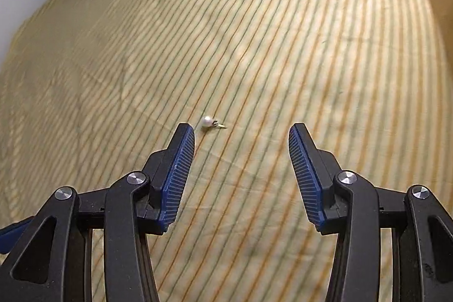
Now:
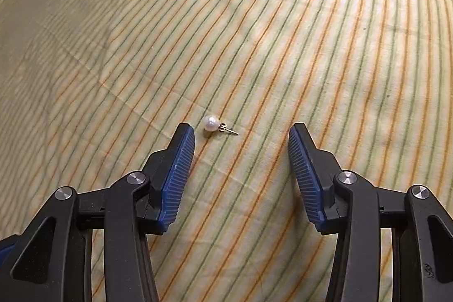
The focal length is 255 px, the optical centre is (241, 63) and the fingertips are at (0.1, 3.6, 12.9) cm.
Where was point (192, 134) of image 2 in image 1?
[192, 134]
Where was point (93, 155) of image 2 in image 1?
[120, 154]
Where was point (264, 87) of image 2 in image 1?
[244, 92]
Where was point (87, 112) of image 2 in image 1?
[113, 122]
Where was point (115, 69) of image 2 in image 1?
[133, 88]
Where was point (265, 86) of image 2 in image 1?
[245, 92]
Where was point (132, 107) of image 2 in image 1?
[148, 115]
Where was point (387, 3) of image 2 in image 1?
[344, 18]
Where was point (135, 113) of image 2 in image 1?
[151, 119]
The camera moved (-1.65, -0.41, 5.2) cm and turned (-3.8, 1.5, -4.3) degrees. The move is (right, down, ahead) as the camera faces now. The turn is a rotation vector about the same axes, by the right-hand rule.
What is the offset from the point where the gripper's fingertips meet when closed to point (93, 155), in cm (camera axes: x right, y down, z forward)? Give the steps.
In image 1: (120, 154)
Lens distortion: too large to triangulate
Estimated depth: about 13.6 cm
Right of the camera: about -9.5 cm
Down from the camera: about 5.9 cm
Offset = (right, down, depth) - fingertips = (-9.5, 5.9, 13.6) - (0.1, 3.6, 12.9) = (-9.6, 2.3, 0.7) cm
Between the fingers? no
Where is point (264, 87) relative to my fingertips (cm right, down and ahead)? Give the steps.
In image 1: (244, 92)
Lens distortion: small
With the camera's turn undone = (244, 92) rotated by (3.8, -1.5, 4.3) degrees = (236, 75)
Disparity in x = 236 - 264 = -28 px
Pixels from centre = 236 - 241 = -5 px
Depth = (focal length * move right - pixels from centre * move ahead) / disparity = (255 * (-1.65) - (-5) * 5.2) / (-28) = (-420.75 - (-26)) / (-28) = -394.75 / (-28) = 14.1 cm
Right of the camera = (x - centre x) * depth / focal length = (264 - 241) * 14.1 / 255 = 1.3 cm
Down from the camera = (y - centre y) * depth / focal length = (87 - 63) * 14.1 / 255 = 1.3 cm
Offset = (right, down, depth) - fingertips = (1.3, 1.3, 14.1) - (0.1, 3.6, 12.9) = (1.2, -2.3, 1.2) cm
Between the fingers? no
